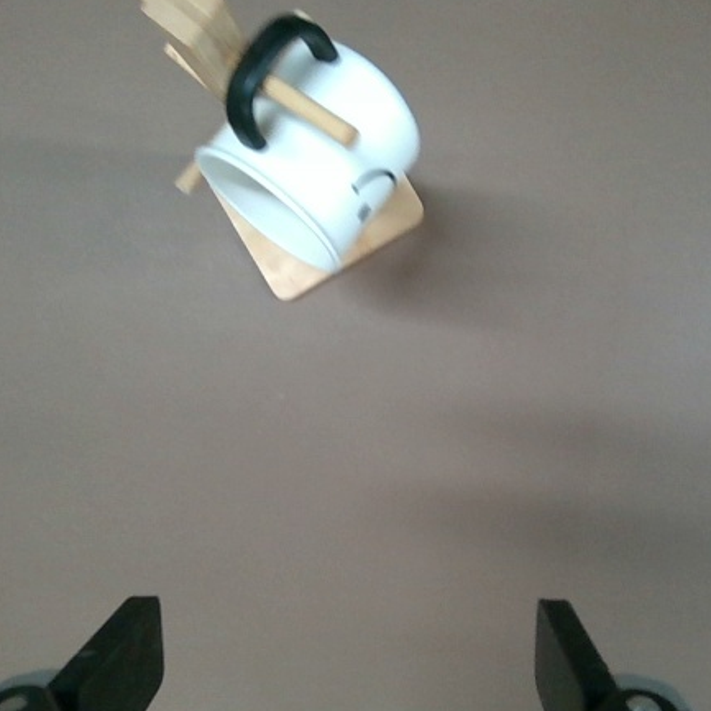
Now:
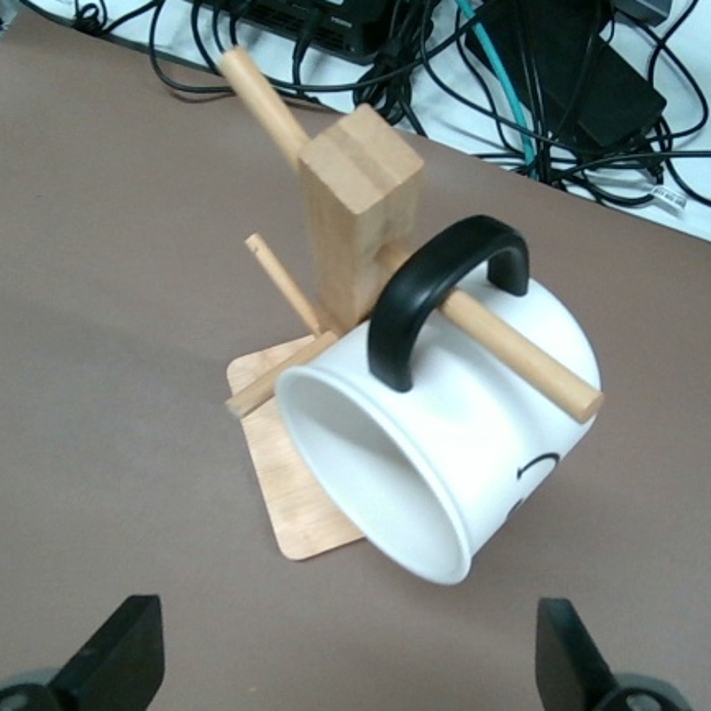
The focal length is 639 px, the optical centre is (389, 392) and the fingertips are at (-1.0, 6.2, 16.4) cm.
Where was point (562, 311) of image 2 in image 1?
[366, 63]
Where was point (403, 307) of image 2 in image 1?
[239, 94]
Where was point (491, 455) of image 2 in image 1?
[331, 181]
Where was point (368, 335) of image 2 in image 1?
[227, 119]
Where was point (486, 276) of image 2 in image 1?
[309, 50]
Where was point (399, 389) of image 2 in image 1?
[258, 150]
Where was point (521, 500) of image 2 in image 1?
[370, 208]
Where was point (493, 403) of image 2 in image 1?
[324, 144]
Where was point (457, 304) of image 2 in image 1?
[269, 85]
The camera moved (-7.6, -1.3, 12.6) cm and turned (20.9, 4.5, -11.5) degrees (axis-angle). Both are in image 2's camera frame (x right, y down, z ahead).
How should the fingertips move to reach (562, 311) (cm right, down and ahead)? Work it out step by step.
In image 1: (366, 63)
Lens distortion: small
With the camera's turn undone = (366, 63) rotated by (-20.9, -4.5, 11.5) degrees = (358, 316)
Disparity in x = 358 - 562 = -204 px
Pixels from centre = 358 - 389 = -31 px
Depth = (focal length * move right - pixels from centre * move ahead) / disparity = (639 * (-7.6) - (-31) * 12.6) / (-204) = (-4856.4 - (-390.6)) / (-204) = -4465.8 / (-204) = 21.9 cm
Right of the camera = (x - centre x) * depth / focal length = (562 - 389) * 21.9 / 639 = 5.9 cm
Down from the camera = (y - centre y) * depth / focal length = (311 - 392) * 21.9 / 639 = -2.8 cm
Offset = (right, down, depth) - fingertips = (5.9, -2.8, 21.9) - (-1.0, 6.2, 16.4) = (6.9, -9.0, 5.5) cm
Is that point where the fingertips would close? no
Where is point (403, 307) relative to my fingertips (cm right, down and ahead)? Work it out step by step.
In image 1: (239, 94)
Lens distortion: small
With the camera's turn undone = (239, 94) rotated by (-20.9, -4.5, 11.5) degrees = (238, 316)
Disparity in x = 238 - 403 = -165 px
Pixels from centre = 238 - 389 = -151 px
Depth = (focal length * move right - pixels from centre * move ahead) / disparity = (639 * (-7.6) - (-151) * 12.6) / (-165) = (-4856.4 - (-1902.6)) / (-165) = -2953.8 / (-165) = 17.9 cm
Right of the camera = (x - centre x) * depth / focal length = (403 - 389) * 17.9 / 639 = 0.4 cm
Down from the camera = (y - centre y) * depth / focal length = (307 - 392) * 17.9 / 639 = -2.4 cm
Offset = (right, down, depth) - fingertips = (0.4, -2.4, 17.9) - (-1.0, 6.2, 16.4) = (1.4, -8.6, 1.5) cm
Is that point where the fingertips would close? no
